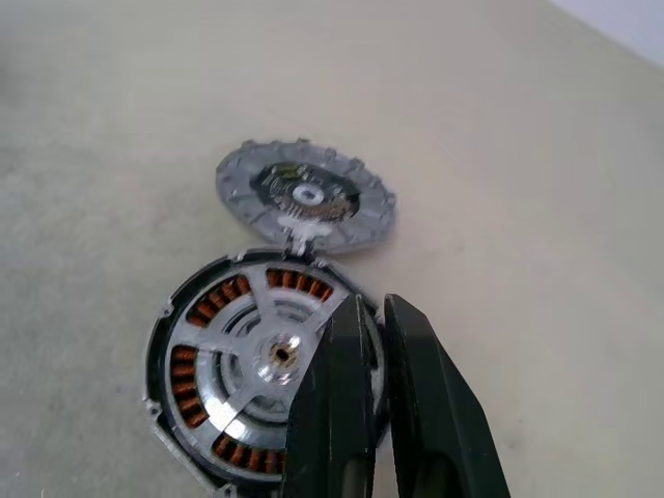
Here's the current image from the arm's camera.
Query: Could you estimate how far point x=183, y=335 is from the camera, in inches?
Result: approximately 4.7 in
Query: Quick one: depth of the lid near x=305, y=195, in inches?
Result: approximately 6.9 in
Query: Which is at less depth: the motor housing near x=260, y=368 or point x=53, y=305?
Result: the motor housing near x=260, y=368
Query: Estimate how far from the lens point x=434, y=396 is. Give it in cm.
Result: approximately 6.8 cm
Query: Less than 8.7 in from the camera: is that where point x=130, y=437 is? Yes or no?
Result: yes
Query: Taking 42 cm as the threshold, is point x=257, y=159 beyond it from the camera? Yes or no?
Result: no
